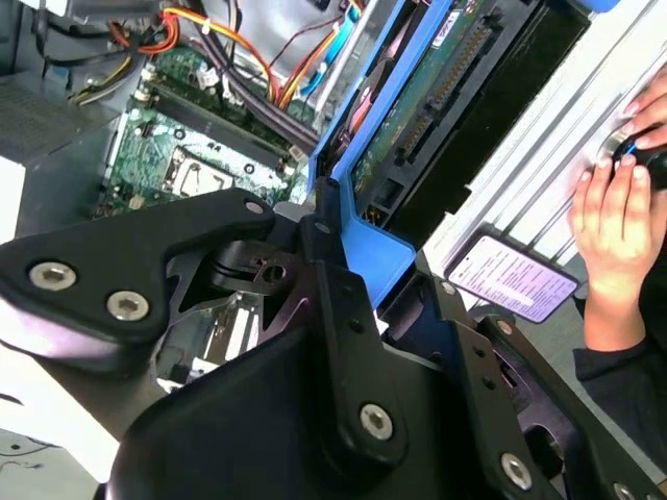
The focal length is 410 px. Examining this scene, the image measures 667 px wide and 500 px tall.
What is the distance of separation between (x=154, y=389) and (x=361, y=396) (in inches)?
1.37

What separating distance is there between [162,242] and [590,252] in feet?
1.650

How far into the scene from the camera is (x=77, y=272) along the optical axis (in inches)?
2.68

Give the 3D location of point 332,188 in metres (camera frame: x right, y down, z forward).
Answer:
(0.000, -0.022, 0.150)

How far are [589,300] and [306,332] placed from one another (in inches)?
23.07

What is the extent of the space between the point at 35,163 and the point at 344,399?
1.029 feet

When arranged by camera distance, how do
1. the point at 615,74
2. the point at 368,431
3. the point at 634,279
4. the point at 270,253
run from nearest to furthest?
1. the point at 368,431
2. the point at 270,253
3. the point at 615,74
4. the point at 634,279

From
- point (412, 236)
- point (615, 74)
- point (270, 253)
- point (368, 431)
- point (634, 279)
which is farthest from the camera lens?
point (634, 279)

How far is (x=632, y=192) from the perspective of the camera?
40.2 cm

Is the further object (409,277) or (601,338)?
(601,338)

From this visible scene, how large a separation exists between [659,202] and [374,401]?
471mm

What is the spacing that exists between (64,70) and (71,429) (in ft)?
1.395

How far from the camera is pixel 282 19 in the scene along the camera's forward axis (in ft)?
1.205

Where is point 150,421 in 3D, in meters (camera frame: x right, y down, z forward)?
(-0.025, 0.024, 0.057)

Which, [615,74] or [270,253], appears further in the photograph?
[615,74]

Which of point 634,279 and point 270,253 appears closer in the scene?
point 270,253

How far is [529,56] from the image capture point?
106 mm

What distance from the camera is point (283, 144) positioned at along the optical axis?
15.42 inches

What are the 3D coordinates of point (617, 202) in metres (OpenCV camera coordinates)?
(0.287, -0.045, 0.411)

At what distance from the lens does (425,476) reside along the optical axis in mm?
68

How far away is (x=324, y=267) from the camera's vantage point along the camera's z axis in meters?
0.096

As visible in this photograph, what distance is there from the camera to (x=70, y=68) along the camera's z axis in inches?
14.90

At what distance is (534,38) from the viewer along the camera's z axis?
104mm
